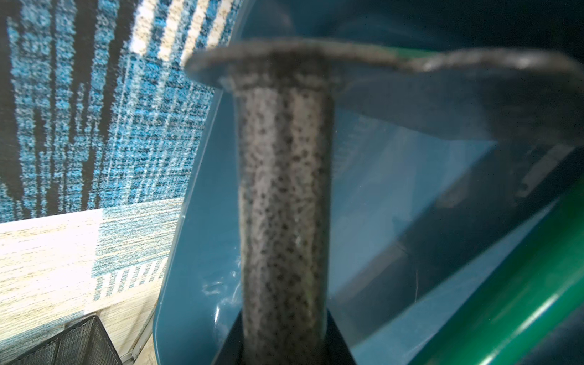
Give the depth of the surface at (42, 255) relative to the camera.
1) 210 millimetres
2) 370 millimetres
1

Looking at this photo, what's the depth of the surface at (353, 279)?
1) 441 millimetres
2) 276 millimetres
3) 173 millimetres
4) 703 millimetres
3

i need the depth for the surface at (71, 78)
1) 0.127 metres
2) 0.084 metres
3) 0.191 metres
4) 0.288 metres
1

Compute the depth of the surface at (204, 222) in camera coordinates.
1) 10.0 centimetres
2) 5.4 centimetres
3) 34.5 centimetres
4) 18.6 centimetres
4

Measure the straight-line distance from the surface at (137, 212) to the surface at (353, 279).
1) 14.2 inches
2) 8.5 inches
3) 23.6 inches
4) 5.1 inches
2

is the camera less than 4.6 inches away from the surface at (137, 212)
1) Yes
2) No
2

